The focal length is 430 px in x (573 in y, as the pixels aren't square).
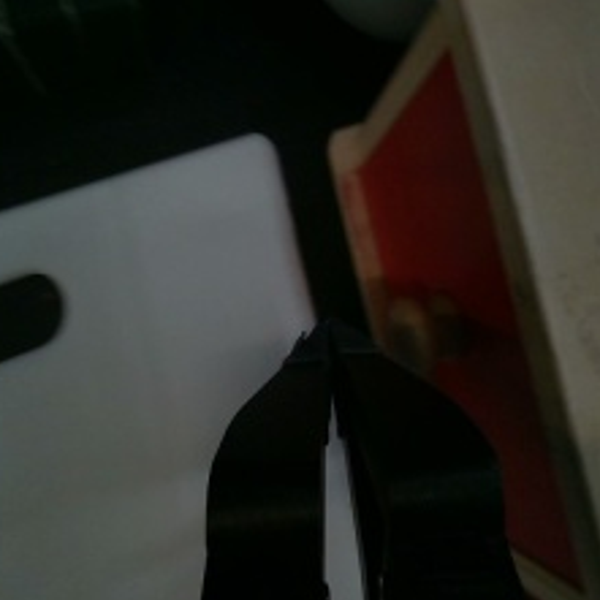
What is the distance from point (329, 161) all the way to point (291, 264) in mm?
40

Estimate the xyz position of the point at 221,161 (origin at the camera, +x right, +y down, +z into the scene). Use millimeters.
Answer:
(-34, -45, 184)

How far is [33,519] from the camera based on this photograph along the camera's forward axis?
0.532ft

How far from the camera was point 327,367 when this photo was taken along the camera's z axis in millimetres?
110

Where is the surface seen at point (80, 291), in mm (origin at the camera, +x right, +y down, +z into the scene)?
(-88, -2, 170)

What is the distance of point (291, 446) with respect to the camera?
7.8cm

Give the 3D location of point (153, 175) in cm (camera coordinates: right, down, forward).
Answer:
(-6.1, -3.9, 17.8)

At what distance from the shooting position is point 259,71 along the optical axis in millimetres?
190

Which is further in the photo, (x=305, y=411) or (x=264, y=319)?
(x=264, y=319)

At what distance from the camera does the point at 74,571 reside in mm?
163

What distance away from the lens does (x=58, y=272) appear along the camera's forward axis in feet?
0.553

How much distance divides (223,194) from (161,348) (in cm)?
5.5

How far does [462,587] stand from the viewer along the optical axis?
65 millimetres

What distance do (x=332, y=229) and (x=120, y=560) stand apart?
0.134 m

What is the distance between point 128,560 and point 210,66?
15.8 centimetres

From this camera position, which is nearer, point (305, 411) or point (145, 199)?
point (305, 411)

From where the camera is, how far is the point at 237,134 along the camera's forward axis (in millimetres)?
188

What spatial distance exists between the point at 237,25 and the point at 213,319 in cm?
10.0

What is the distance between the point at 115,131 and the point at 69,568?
131 millimetres

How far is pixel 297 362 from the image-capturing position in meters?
0.113
